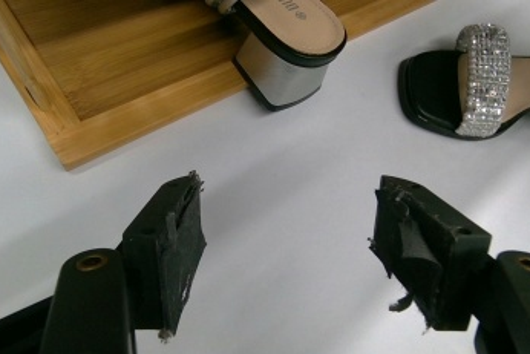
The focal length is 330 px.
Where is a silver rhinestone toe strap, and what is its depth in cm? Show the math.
Position in the image: (484, 42)
Edges: (481, 137), (483, 25)
Span in the image = √((483 - 481)² + (137 - 25)²) = 112 px
True span ≈ 9.4 cm
Distance = focal length × true span / span in the image = 330 × 9.4 / 112 = 27.7 cm
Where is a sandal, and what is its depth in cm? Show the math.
Position in the image: (471, 88)
Edges: (492, 25), (493, 135)
Span in the image = √((493 - 492)² + (135 - 25)²) = 110 px
True span ≈ 9.3 cm
Distance = focal length × true span / span in the image = 330 × 9.3 / 110 = 27.9 cm
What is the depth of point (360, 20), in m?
0.296
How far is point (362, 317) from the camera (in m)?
0.209
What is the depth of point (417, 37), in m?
0.322
